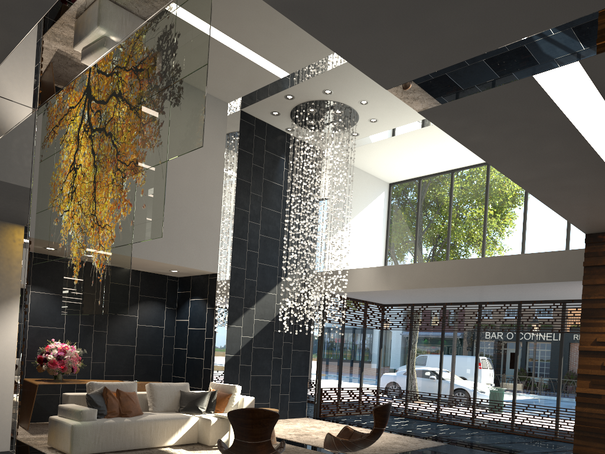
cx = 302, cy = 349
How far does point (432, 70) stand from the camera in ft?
7.85

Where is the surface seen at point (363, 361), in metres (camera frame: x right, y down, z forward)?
(1.51, 0.30, 12.59)

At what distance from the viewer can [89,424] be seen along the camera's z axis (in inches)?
245

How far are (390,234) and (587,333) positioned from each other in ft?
27.9

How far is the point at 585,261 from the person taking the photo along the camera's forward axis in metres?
5.08

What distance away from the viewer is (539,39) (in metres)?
2.12

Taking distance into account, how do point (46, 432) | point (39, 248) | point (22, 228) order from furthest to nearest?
point (46, 432)
point (39, 248)
point (22, 228)

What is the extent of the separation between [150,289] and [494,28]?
339 inches

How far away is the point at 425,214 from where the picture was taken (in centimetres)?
1242

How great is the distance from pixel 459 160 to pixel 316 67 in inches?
185

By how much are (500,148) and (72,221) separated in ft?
12.7

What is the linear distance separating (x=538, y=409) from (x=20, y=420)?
31.4 feet

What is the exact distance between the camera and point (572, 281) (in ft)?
26.0

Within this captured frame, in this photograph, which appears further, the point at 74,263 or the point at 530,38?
the point at 74,263

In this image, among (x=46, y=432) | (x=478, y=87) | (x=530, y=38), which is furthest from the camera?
(x=46, y=432)

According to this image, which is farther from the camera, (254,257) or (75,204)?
(254,257)

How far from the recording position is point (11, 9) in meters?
2.14

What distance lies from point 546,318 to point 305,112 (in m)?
6.24

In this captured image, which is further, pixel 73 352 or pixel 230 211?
pixel 230 211

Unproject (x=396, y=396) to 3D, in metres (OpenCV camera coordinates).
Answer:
(2.34, 1.18, 12.67)

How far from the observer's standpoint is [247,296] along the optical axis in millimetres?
9921

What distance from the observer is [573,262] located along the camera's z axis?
7.90 metres

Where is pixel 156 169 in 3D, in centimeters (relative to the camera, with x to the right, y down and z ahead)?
(-111, -137, 387)
